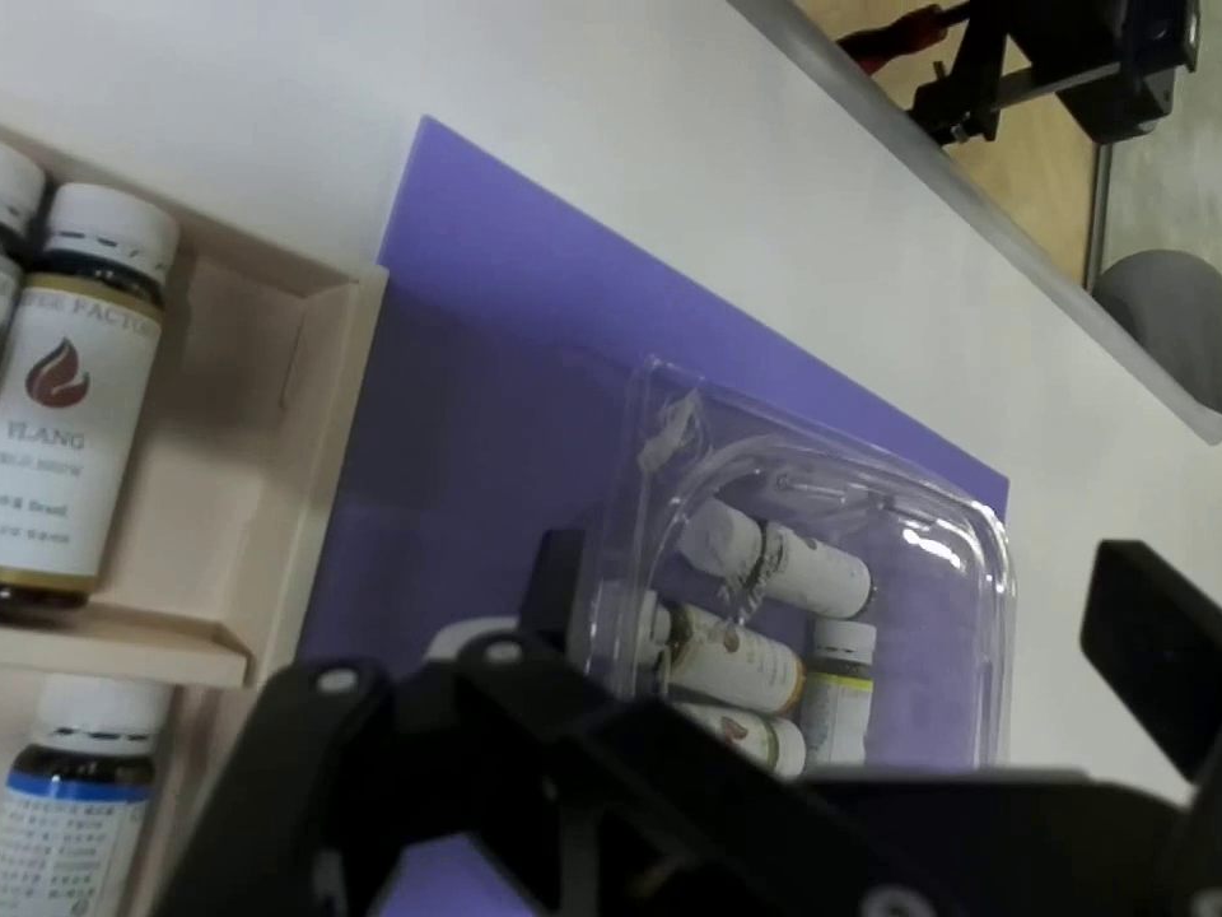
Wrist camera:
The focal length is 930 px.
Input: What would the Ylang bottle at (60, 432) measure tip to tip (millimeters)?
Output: 77
